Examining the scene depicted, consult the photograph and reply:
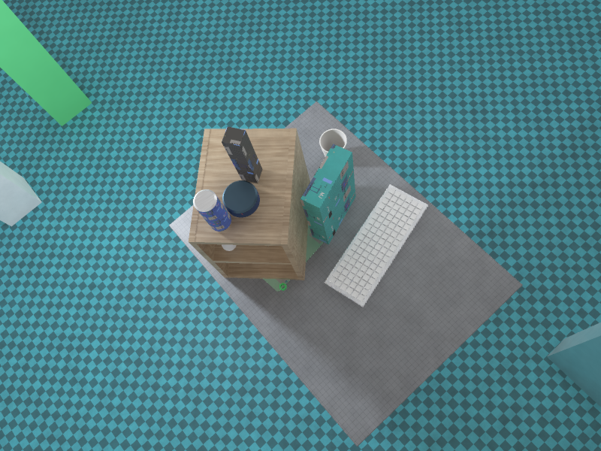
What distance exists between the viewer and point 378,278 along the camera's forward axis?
4.947ft

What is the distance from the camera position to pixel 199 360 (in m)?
2.350

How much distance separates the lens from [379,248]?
1.535 m

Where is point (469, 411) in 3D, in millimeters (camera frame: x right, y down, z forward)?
(678, 744, 2140)

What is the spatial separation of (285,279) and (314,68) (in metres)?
1.592

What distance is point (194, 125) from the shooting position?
2.778 metres

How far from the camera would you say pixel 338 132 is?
5.210ft

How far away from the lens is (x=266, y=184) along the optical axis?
129.9 centimetres

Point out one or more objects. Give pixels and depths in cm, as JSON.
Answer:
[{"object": "box", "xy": [330, 194], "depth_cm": 133.8}, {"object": "can", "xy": [241, 198], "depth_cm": 125.5}, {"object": "keyboard", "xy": [376, 245], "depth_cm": 153.9}]

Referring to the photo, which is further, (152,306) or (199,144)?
(199,144)

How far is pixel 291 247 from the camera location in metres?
1.292

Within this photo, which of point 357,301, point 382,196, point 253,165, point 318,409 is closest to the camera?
point 253,165

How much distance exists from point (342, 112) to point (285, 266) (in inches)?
53.29

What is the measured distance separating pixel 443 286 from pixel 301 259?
1.323ft

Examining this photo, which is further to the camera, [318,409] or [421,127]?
[421,127]

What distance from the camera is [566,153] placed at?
246.4cm

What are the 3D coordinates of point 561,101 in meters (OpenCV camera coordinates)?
(1.249, -0.595, 2.560)

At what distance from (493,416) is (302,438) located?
76.9 centimetres
